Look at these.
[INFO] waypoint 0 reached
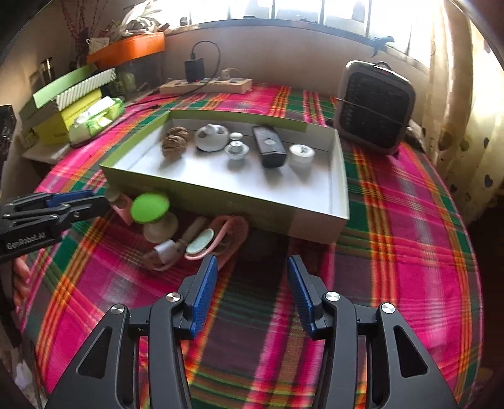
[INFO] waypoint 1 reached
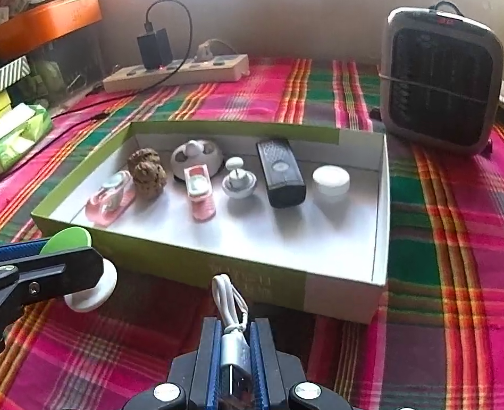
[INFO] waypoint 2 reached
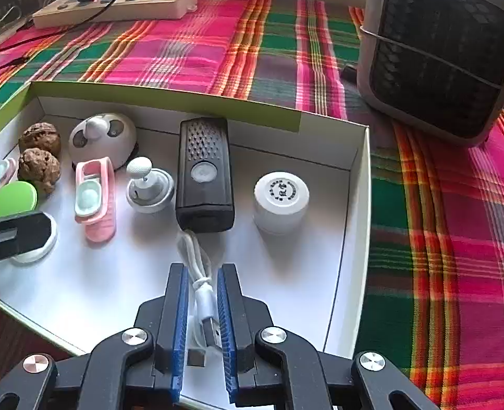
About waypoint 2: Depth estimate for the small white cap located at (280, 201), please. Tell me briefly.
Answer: It's roughly 150 mm from the lens.
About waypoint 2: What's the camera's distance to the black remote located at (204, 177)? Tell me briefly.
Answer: It's about 151 mm away.
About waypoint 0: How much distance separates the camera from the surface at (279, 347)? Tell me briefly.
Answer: About 100 mm from the camera.
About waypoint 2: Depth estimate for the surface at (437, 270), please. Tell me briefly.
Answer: Maybe 152 mm.
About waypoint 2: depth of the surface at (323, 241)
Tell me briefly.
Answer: It's roughly 159 mm from the lens.
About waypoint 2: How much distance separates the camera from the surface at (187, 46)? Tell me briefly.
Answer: Roughly 285 mm.
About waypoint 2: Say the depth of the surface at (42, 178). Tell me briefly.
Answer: It's 150 mm away.
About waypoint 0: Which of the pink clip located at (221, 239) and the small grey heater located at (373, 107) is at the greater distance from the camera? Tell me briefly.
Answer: The small grey heater is deeper.
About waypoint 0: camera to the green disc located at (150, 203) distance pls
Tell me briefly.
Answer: It's 136 mm away.
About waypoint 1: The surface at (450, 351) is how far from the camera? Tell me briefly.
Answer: About 139 mm from the camera.
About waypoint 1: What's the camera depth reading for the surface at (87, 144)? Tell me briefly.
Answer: The depth is 366 mm.
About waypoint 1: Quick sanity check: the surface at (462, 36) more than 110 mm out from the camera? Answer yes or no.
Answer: yes
